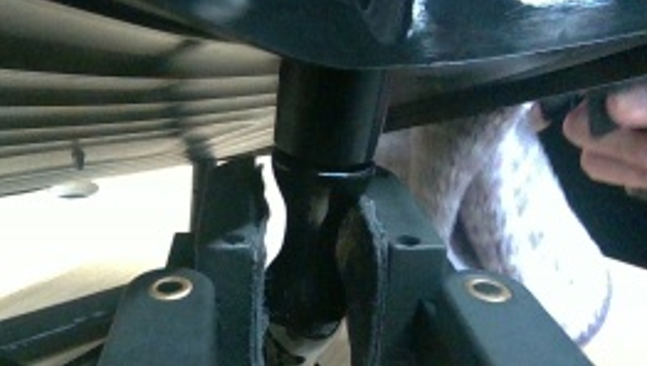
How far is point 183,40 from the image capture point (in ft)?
0.233

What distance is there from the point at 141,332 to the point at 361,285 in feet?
0.119

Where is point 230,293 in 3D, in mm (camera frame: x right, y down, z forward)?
(-14, 17, 80)

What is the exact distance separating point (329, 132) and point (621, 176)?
255mm

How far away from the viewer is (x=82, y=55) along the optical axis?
0.211 ft

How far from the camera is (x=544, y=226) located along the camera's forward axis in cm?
26.5

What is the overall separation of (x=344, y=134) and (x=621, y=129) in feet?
0.774

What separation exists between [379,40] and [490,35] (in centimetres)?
1.7

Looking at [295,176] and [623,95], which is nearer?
[295,176]

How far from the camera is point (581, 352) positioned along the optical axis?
2.67 inches

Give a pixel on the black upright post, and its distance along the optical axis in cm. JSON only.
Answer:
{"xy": [317, 199], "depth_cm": 9.4}

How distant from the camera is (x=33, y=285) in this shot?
0.336m

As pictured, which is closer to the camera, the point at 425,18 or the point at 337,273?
the point at 425,18

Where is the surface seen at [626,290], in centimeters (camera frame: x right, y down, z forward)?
(24.6, 8.9, 47.9)

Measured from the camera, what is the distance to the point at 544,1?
84 millimetres

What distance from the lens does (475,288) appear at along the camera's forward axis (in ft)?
0.260

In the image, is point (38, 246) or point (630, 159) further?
point (38, 246)

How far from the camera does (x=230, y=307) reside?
0.081 metres
